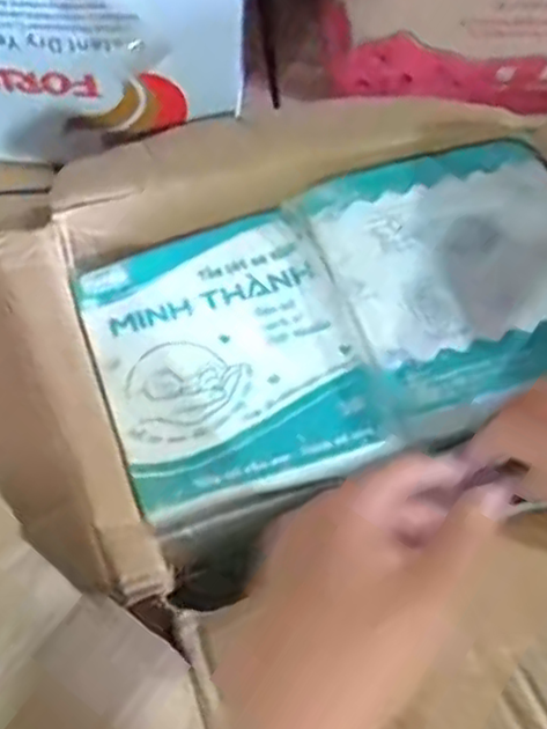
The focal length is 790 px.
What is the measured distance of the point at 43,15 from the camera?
652 mm

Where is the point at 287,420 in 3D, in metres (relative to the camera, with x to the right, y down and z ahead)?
(0.009, 0.039, 0.547)

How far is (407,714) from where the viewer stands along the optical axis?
0.39m

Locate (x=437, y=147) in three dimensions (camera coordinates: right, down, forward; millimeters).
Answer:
(136, -181, 665)

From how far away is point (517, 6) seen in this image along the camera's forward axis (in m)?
0.77

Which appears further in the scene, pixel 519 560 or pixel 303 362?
pixel 303 362

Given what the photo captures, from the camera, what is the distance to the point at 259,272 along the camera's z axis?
61.2 cm

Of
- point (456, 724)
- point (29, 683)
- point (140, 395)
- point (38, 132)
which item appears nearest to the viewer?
point (29, 683)

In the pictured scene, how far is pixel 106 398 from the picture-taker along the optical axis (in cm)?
54.7

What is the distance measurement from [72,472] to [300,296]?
0.23m

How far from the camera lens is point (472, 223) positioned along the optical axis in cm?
61.3

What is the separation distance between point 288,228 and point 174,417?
18.6 centimetres

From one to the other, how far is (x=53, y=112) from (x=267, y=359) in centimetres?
35.3

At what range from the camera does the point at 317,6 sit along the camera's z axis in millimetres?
845

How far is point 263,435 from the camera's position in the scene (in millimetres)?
540

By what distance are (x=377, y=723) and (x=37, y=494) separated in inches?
8.95

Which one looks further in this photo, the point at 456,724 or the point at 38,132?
the point at 38,132

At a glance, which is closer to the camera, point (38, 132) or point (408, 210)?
point (408, 210)

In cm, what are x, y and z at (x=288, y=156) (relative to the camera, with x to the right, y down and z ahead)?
(1.3, -18.6, 70.6)

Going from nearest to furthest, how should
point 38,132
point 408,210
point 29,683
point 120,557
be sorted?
point 29,683 → point 120,557 → point 408,210 → point 38,132

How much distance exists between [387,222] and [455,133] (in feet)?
0.39

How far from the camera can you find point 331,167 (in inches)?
26.74

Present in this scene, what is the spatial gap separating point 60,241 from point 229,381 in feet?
0.54
